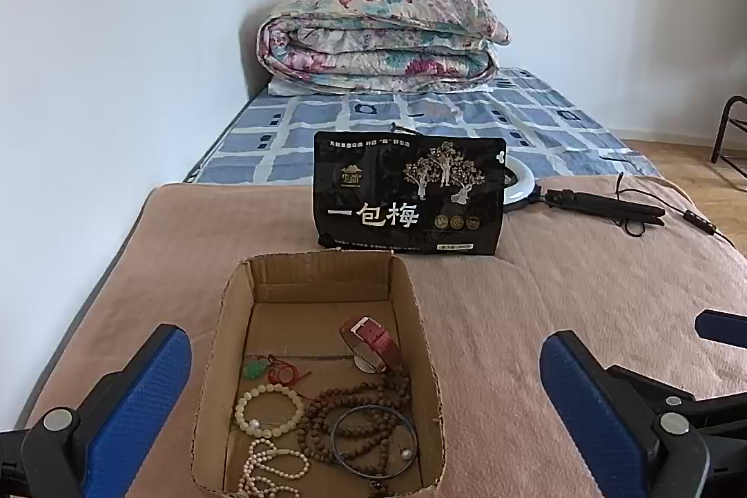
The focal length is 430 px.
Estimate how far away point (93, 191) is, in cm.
48.8
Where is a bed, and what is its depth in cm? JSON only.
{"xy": [415, 119], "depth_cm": 102.6}
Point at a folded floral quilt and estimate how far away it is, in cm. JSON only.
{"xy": [380, 40], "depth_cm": 117.3}
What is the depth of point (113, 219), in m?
0.539
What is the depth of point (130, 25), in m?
0.548
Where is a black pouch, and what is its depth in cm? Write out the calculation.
Position in the image: (408, 203)
Edges: (312, 186), (503, 198)
Size in the image = √((503 − 312)² + (198 − 186)²) = 191 px
Actual size ≈ 23.7 cm
Distance = focal length × actual size ÷ size in the image = 430 × 23.7 ÷ 191 = 53.4 cm
